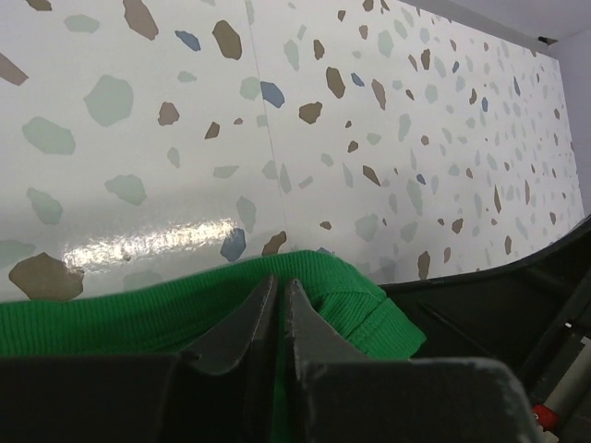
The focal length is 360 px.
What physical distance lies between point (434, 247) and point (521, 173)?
0.617 ft

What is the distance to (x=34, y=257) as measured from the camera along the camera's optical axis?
12.0 centimetres

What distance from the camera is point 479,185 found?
1.038ft

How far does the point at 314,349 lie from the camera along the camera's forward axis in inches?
3.04

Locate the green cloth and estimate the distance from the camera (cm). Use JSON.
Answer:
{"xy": [352, 305], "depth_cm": 14.6}

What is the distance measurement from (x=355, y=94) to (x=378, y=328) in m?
0.148

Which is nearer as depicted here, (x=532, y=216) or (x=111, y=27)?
(x=111, y=27)

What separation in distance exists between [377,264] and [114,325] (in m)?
0.150

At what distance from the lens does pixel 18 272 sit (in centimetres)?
11.7

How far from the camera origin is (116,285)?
5.29 inches

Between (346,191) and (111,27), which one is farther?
(346,191)

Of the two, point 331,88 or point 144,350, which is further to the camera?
point 331,88

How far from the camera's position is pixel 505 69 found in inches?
14.84

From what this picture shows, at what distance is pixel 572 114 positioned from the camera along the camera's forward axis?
0.518 meters

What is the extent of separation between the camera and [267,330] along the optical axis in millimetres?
91

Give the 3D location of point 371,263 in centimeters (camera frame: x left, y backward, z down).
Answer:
(-4.3, -22.1, 2.4)

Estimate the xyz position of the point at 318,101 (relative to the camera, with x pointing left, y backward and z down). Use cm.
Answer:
(-1.0, -20.6, -7.0)

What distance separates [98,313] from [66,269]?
0.063ft
